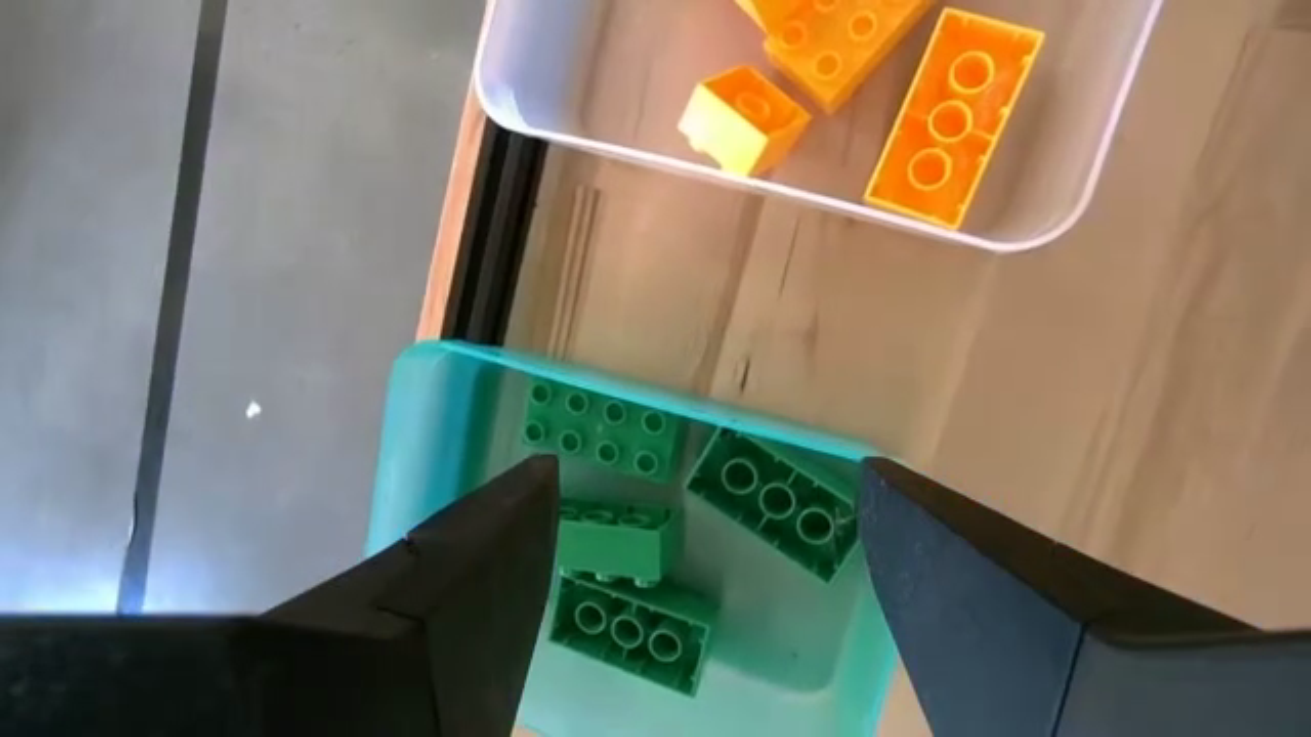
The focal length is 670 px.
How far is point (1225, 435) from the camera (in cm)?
21.6
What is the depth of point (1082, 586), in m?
0.065
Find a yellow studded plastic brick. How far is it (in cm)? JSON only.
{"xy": [744, 123], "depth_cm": 22.0}
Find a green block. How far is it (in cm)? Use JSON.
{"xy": [640, 627], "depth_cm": 26.1}
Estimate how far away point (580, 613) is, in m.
0.270
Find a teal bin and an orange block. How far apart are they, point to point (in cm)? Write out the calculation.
Teal bin: pixel (793, 674), depth ≈ 26.8 cm
Orange block: pixel (980, 54), depth ≈ 20.5 cm
Offset in the image plane ≈ 22.7 cm
Depth offset = 26.8 - 20.5 = 6.3 cm
Total distance = √(offset in the image plane² + depth offset²) = √(22.7² + 6.3²) = 23.6 cm
